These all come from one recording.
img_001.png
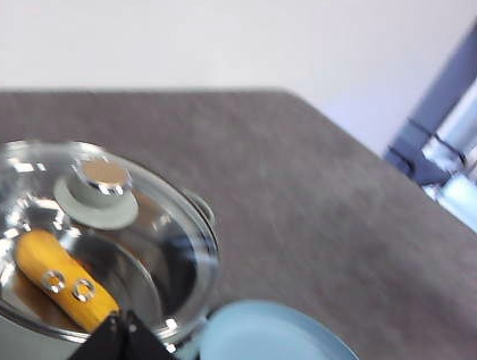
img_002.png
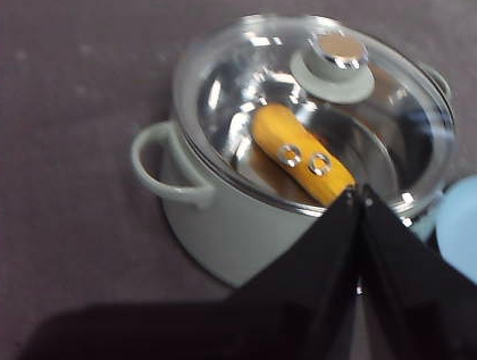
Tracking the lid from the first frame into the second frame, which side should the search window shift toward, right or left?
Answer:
Right.
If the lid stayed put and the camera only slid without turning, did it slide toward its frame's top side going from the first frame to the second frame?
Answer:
No.
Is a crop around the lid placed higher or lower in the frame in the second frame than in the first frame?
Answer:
Higher.
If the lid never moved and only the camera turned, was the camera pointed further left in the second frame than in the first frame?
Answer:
Yes.
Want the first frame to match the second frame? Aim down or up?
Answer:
Down.
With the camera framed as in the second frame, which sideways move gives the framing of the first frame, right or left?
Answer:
Right.
